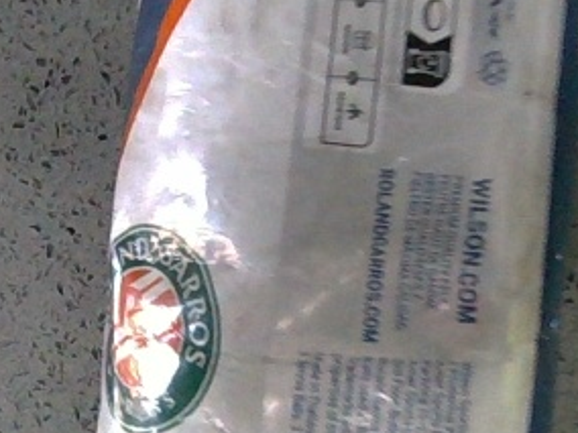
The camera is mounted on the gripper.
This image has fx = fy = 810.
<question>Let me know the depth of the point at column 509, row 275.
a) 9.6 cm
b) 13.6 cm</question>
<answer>a)</answer>
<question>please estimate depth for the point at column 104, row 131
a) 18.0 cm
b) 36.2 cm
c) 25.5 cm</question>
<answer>a)</answer>
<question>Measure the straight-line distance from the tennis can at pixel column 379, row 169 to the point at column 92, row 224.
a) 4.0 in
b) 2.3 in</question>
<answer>a)</answer>
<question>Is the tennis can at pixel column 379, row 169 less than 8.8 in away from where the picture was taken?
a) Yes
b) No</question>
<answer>a)</answer>
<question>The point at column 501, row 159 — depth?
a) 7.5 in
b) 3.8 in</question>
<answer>b)</answer>
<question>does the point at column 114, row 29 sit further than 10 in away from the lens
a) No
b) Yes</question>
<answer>a)</answer>
